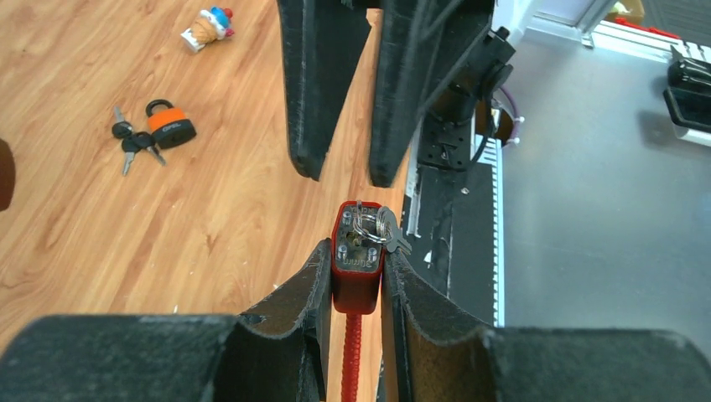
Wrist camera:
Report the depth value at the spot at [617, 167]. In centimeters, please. 52.9 cm
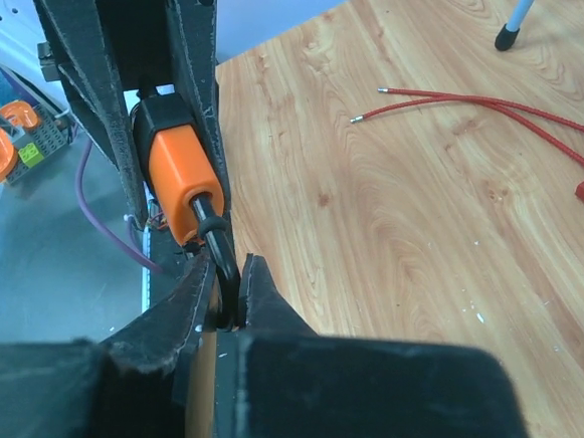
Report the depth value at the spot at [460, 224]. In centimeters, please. 42.7 cm
